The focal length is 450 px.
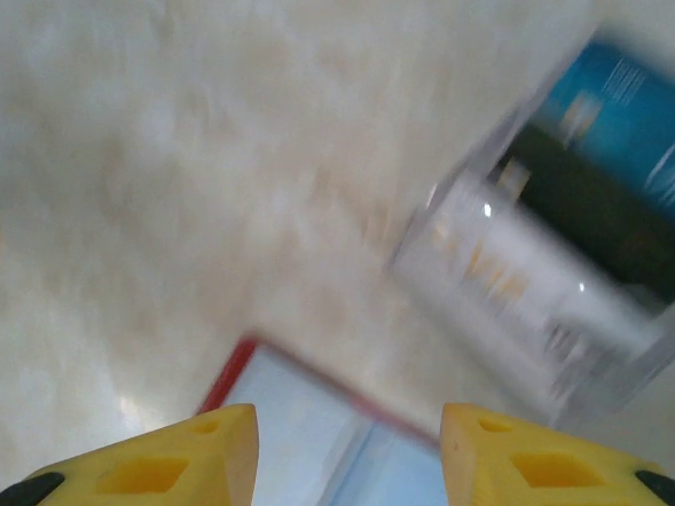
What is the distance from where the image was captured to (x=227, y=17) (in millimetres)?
284

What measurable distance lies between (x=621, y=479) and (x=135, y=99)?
0.298 m

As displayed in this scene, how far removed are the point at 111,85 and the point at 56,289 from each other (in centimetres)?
13.0

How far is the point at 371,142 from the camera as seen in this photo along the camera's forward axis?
24.5cm

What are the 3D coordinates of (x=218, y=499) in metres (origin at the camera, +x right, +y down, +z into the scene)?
(-0.018, 0.037, 0.068)

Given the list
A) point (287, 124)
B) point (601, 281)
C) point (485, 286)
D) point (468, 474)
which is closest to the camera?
point (468, 474)

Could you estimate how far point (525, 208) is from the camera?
0.588 ft

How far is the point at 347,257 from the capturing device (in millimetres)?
229

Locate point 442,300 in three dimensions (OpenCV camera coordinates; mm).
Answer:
(48, 21, 203)

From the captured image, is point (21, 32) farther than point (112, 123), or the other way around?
point (21, 32)

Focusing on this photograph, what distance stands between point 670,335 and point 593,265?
0.036m

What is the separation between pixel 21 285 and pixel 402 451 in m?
0.222

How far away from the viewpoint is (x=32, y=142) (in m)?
0.278

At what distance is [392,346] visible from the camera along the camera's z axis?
21.4 centimetres

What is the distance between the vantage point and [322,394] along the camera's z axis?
0.694 ft

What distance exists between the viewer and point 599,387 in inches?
6.73

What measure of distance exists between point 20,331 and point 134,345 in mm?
67

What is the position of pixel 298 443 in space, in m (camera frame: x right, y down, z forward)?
(-0.018, 0.086, 0.204)

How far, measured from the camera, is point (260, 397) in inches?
8.46

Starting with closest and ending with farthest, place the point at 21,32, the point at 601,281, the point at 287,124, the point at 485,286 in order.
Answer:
the point at 601,281 → the point at 485,286 → the point at 287,124 → the point at 21,32

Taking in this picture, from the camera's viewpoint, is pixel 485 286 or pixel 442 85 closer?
pixel 485 286

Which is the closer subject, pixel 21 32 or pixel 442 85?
pixel 442 85

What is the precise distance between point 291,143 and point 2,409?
0.204 metres
